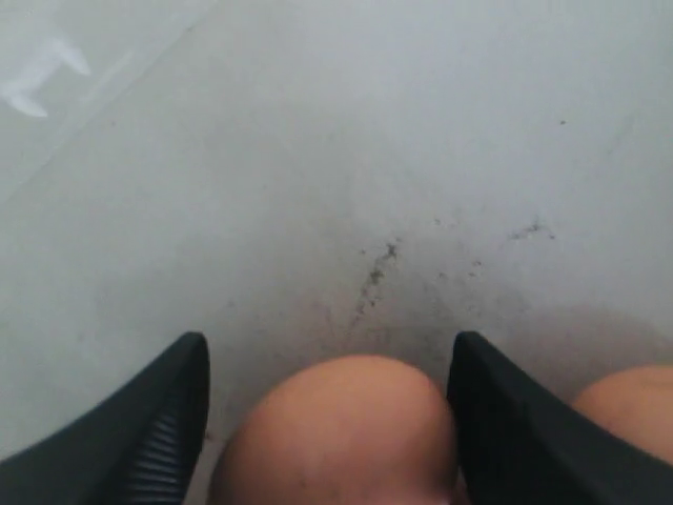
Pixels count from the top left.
The spot at x=547, y=315 has a depth from the camera of 12.8 cm.
The estimated distance from the spot at x=280, y=177 to the spot at x=547, y=315 is 7.3 cm.
The scene depth at the spot at x=583, y=351 is 12.9 cm.
